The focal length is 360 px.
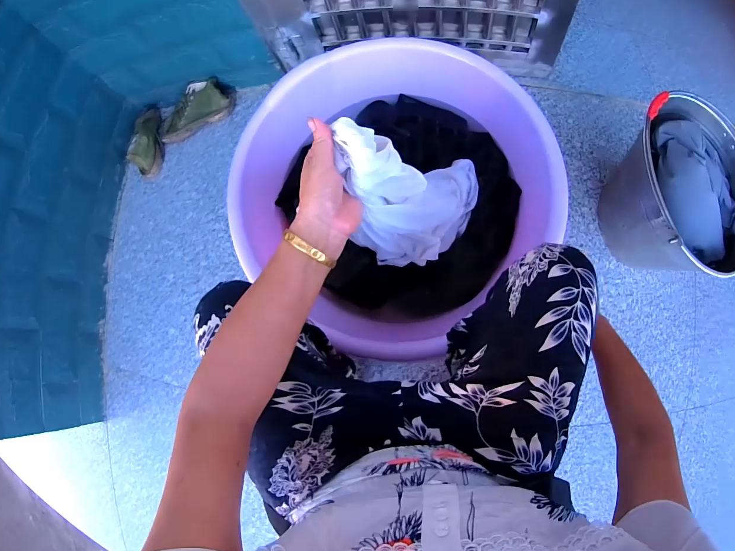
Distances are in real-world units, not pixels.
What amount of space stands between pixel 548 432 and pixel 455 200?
1.320ft

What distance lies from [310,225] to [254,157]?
342mm

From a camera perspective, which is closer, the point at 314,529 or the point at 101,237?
the point at 314,529

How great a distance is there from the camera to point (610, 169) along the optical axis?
66.6 centimetres

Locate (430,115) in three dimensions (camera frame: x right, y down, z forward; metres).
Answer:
(0.133, -0.328, 0.686)

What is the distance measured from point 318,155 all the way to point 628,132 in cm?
81.0

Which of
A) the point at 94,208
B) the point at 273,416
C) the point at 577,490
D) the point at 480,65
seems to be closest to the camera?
the point at 273,416

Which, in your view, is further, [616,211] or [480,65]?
[616,211]

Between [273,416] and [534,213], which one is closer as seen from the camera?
[273,416]

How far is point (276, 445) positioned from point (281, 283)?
0.184 meters

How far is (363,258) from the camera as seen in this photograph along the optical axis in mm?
638

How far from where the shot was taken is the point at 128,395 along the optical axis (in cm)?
75.8

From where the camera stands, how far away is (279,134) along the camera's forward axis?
0.603m

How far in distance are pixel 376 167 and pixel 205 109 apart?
0.681 m

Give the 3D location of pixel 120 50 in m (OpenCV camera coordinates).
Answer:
(-0.571, -0.521, 0.572)

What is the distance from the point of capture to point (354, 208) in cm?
34.8

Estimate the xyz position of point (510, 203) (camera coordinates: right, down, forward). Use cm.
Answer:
(27.1, -13.3, 63.6)

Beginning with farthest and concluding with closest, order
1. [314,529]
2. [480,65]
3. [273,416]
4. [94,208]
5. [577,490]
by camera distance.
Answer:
[94,208]
[577,490]
[480,65]
[273,416]
[314,529]

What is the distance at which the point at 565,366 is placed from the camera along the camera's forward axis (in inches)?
12.02

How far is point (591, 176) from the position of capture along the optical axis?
684mm

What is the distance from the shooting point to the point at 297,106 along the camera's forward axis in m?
0.609

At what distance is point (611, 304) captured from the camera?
0.648m

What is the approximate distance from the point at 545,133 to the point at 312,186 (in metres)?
0.419
